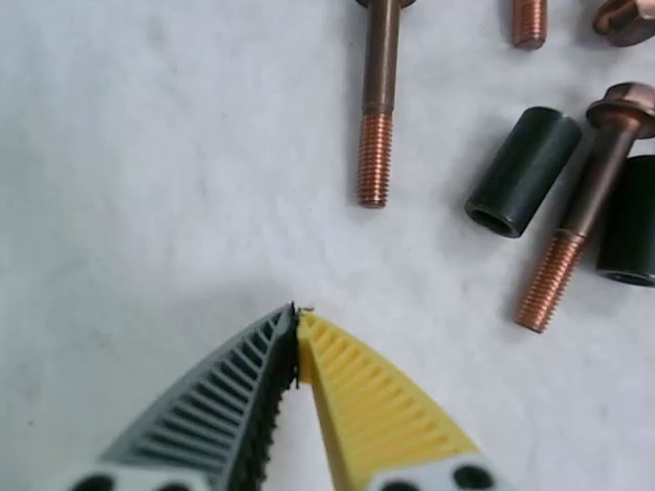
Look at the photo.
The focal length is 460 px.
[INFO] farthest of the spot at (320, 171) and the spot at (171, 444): The spot at (320, 171).
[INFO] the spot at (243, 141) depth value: 15 centimetres.
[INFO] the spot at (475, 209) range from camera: 14 centimetres.
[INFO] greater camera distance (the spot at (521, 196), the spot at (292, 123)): The spot at (292, 123).
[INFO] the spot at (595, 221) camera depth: 13 centimetres.
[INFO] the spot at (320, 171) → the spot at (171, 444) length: 9 centimetres.
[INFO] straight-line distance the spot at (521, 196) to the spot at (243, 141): 9 centimetres.
